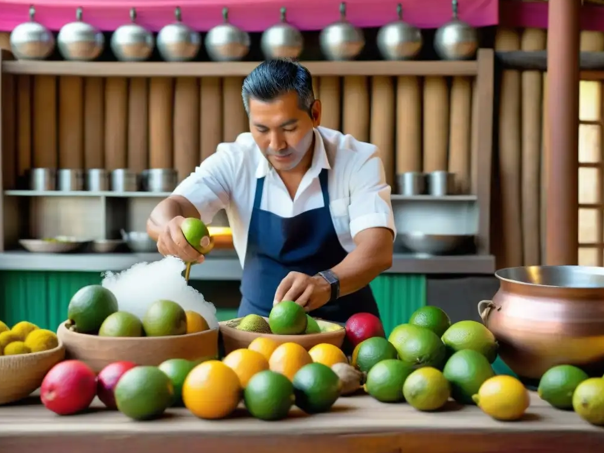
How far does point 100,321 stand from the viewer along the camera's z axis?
4.79ft

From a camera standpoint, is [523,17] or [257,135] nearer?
[257,135]

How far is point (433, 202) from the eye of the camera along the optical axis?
450 centimetres

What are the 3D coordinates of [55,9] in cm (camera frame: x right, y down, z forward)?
(-156, -138, 441)

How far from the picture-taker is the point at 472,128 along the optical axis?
4.44 m

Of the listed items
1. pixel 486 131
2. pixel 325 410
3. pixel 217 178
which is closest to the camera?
pixel 325 410

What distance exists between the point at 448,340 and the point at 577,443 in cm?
39

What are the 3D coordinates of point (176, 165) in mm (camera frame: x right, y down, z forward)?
(-818, -394, 4507)

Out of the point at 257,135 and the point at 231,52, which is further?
the point at 231,52

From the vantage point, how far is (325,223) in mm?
2576

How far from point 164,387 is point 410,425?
44cm

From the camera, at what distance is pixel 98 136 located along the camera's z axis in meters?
4.61

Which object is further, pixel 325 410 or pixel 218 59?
pixel 218 59

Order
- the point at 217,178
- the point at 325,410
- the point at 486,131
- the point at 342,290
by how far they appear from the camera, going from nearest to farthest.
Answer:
the point at 325,410
the point at 342,290
the point at 217,178
the point at 486,131

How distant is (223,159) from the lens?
2.61 m

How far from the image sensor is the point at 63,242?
4207 millimetres

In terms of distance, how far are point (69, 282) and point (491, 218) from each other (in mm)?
2710

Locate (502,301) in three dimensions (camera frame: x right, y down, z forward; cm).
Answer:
(45, 17, 156)

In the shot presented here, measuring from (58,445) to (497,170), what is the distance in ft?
12.6

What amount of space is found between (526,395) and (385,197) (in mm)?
1301

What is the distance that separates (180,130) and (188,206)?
2.13 metres

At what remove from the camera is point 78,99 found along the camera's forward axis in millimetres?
4568

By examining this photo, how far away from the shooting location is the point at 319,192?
2.58 m
